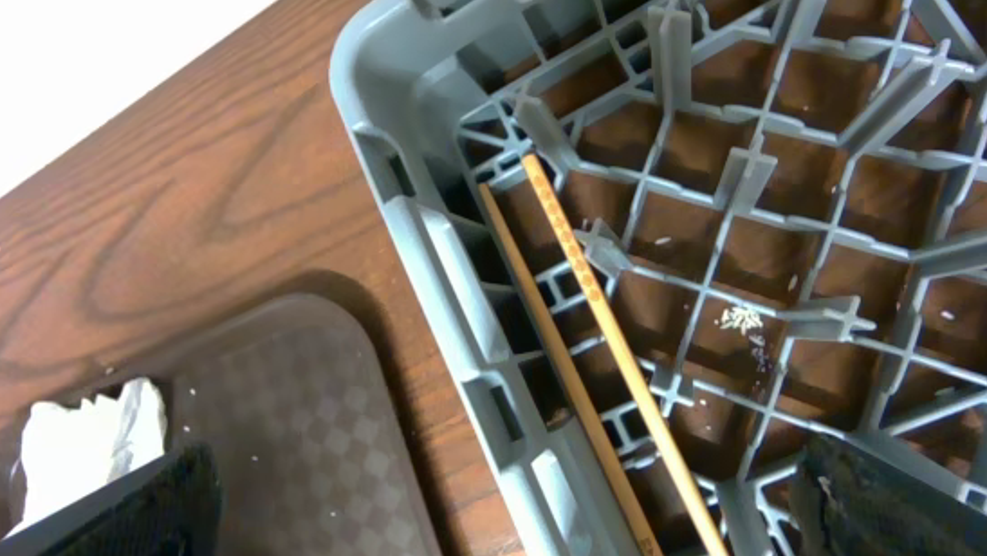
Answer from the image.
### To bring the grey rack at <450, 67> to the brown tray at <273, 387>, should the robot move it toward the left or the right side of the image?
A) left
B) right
A)

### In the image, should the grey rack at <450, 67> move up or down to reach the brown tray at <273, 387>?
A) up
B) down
B)

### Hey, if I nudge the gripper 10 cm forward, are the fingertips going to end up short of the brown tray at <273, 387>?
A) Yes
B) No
A)

